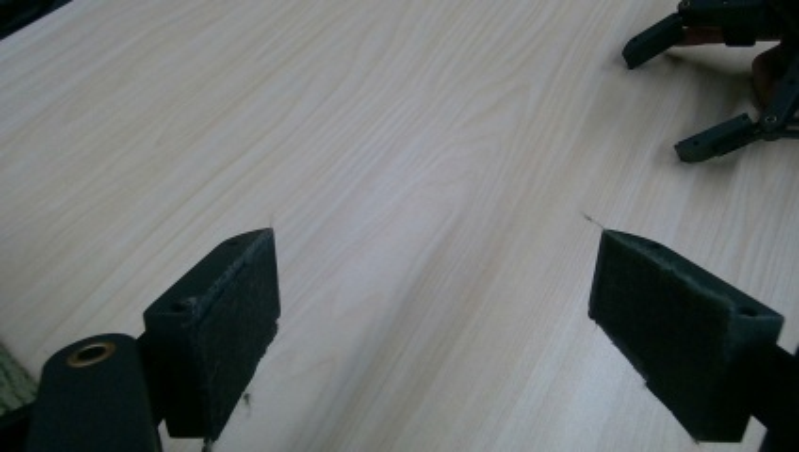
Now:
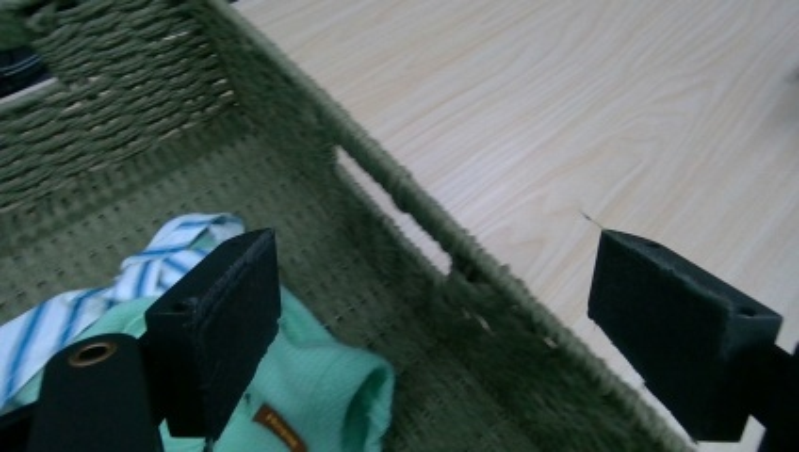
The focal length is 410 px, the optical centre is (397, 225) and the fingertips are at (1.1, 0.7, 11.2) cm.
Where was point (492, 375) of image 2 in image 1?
out of view
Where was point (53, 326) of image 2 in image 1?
out of view
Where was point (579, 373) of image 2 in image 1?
out of view
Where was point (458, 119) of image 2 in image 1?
[226, 202]
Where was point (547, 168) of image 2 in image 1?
[338, 249]
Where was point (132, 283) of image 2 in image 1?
out of view
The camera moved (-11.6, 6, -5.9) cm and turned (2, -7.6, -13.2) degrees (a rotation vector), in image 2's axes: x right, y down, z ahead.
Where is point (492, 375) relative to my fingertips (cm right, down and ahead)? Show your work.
In image 1: out of view, so can't triangulate
Depth by eye ≈ 19.4 cm
Right of the camera = (x − centre x) × depth ÷ focal length = (492 − 397) × 19.4 ÷ 410 = 4.5 cm
Down from the camera = (y − centre y) × depth ÷ focal length = (375 − 225) × 19.4 ÷ 410 = 7.1 cm
Offset = (right, down, depth) − fingertips = (4.5, 7.1, 19.4) − (1.1, 0.7, 11.2) = (3.4, 6.4, 8.2) cm
Between the fingers? no
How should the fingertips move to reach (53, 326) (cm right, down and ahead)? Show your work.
In image 1: out of view, so can't triangulate
Depth by eye ≈ 18.0 cm
Right of the camera ≈ -15.3 cm
Down from the camera ≈ 4.5 cm
Offset = (right, down, depth) − fingertips = (-15.3, 4.5, 18.0) − (1.1, 0.7, 11.2) = (-16.4, 3.8, 6.8) cm
Between the fingers? no
